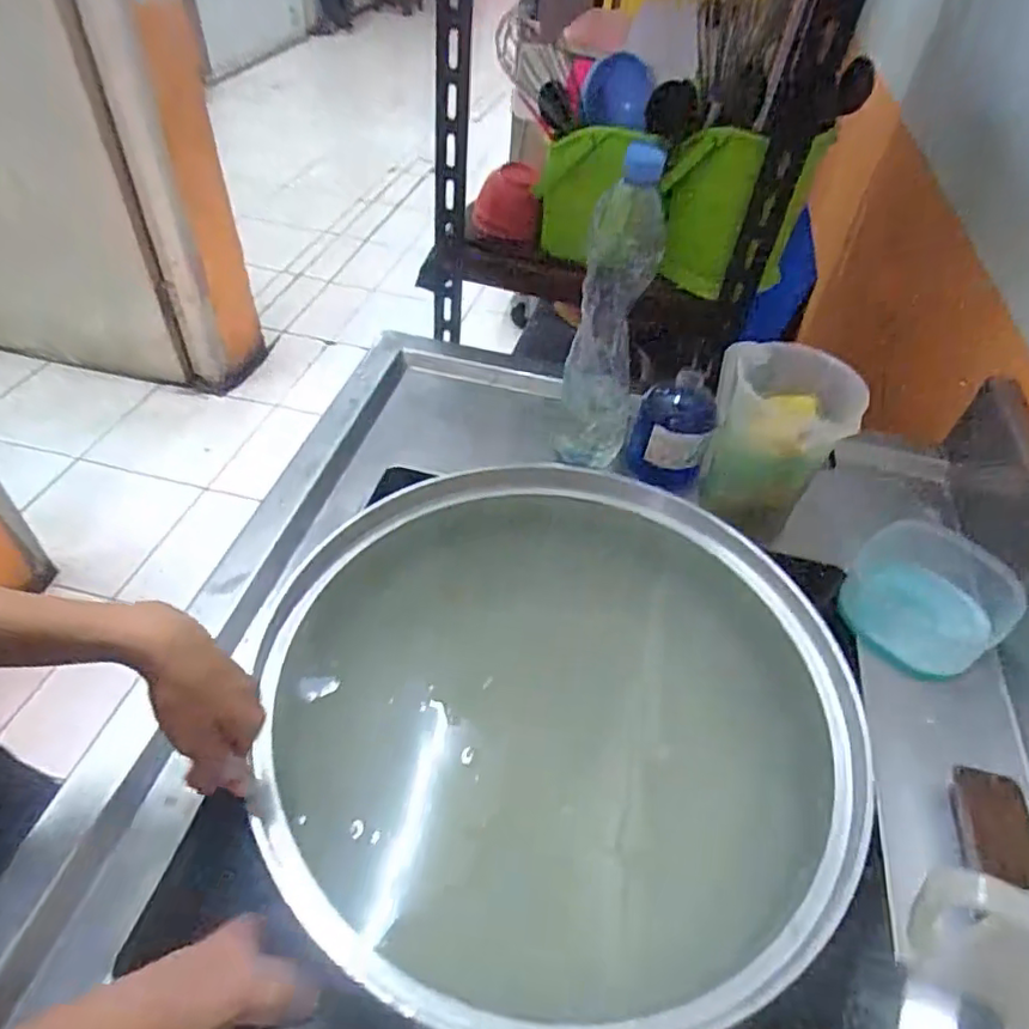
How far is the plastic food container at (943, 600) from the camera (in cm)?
64.7
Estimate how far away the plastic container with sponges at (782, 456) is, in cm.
68.9
